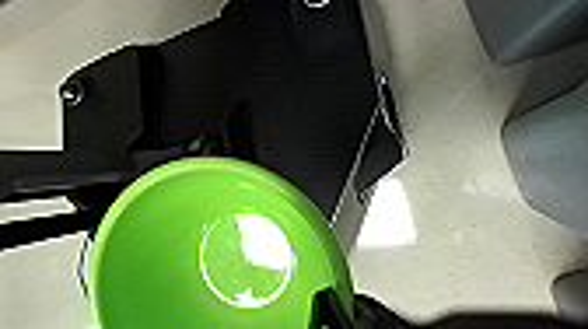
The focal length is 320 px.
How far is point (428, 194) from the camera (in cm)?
69.2
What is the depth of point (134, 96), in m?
0.59
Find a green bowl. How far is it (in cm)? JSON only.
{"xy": [218, 257], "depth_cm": 18.6}
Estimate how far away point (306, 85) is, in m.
0.46
